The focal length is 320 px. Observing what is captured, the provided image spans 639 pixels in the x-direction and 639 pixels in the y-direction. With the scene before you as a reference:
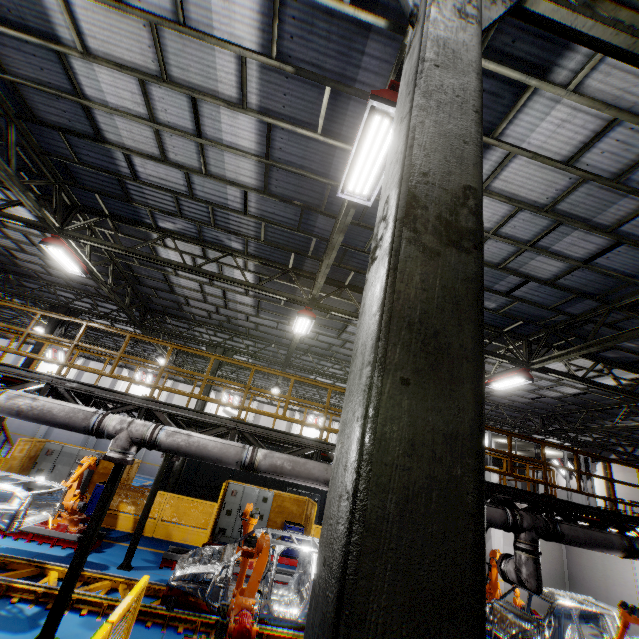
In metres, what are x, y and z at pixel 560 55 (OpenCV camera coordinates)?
(3.24, -3.55, 4.29)

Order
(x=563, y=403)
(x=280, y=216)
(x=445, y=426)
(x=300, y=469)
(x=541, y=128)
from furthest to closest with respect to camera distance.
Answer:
(x=563, y=403)
(x=280, y=216)
(x=300, y=469)
(x=541, y=128)
(x=445, y=426)

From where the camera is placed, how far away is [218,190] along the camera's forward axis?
25.9 feet

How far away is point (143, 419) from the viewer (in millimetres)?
6910

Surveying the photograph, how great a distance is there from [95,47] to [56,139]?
3.16 metres

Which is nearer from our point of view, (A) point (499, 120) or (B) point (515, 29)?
(B) point (515, 29)

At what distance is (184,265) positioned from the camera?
9.55 meters

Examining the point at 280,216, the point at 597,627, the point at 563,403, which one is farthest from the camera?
the point at 563,403

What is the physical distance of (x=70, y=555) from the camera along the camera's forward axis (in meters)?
8.95

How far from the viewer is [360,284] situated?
10344mm

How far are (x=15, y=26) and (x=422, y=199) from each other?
819 cm

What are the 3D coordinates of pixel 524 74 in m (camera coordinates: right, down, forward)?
(2.89, -3.45, 4.50)

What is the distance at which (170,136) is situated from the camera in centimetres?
677

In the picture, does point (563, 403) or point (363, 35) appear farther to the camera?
point (563, 403)

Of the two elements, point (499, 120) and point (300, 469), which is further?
point (300, 469)

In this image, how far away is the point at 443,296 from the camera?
1.30m

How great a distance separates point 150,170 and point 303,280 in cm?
525

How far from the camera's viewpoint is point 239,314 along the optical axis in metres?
14.8

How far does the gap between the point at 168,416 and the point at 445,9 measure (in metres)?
9.59

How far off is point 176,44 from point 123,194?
16.0ft

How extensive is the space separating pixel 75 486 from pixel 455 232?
507 inches

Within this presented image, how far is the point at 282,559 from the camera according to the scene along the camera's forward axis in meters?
10.9

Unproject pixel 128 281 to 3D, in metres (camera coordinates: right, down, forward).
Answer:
(-8.16, -1.64, 13.64)
